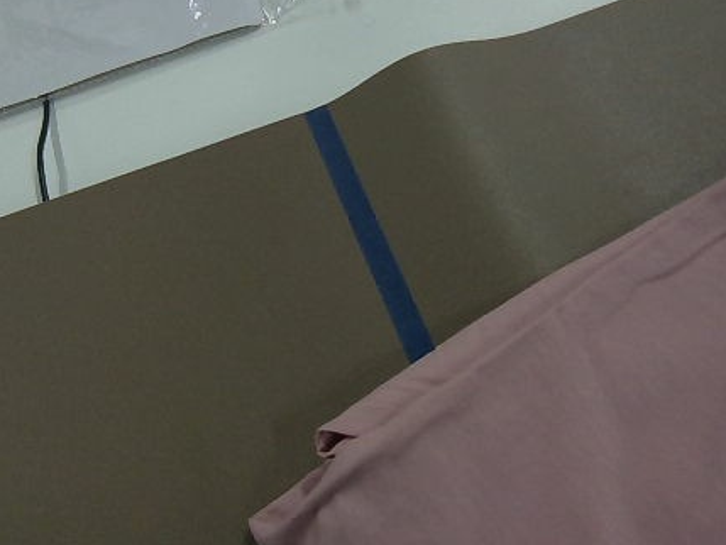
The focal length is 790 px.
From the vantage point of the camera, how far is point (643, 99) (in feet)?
1.048

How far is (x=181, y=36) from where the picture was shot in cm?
50.0

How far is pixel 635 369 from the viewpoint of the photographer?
0.268m

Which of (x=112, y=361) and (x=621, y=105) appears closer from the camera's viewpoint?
(x=112, y=361)

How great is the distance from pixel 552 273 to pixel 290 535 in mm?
129

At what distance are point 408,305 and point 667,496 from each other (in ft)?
0.339

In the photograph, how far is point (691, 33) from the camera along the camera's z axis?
333 mm

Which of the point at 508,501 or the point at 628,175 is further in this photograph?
the point at 628,175

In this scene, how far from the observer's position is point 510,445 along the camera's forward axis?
0.260 m

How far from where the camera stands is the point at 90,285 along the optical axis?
0.993 feet

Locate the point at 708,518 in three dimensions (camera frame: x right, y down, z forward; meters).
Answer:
(0.105, 0.075, 0.245)

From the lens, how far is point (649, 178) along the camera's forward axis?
302mm

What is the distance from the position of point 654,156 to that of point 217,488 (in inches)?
7.99

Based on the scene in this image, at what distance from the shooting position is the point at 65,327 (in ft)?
0.968

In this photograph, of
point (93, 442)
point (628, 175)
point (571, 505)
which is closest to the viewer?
point (571, 505)

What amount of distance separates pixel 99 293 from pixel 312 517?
4.74 inches

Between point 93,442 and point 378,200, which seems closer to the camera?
point 93,442

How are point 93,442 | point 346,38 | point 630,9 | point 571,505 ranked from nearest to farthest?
1. point 571,505
2. point 93,442
3. point 630,9
4. point 346,38

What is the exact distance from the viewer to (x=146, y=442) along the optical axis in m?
0.271

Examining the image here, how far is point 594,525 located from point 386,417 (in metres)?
0.073

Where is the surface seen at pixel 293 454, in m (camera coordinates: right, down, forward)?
(-0.023, 0.061, 0.265)

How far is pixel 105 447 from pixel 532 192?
0.598 feet

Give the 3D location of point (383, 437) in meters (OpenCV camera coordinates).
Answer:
(0.007, 0.055, 0.265)
